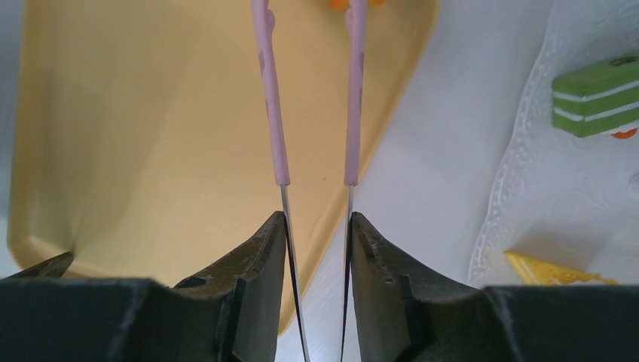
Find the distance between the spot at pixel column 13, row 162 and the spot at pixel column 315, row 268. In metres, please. Estimated: 0.230 m.
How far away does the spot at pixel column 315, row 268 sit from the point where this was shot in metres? 0.263 m from the camera.
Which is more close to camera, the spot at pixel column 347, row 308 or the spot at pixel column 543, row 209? Pretty sure it's the spot at pixel column 543, row 209.
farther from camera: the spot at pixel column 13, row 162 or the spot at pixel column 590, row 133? The spot at pixel column 13, row 162 is the farther one.
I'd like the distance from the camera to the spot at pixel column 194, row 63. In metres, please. 0.206 m.
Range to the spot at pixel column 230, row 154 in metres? It's roughly 0.228 m from the lens.
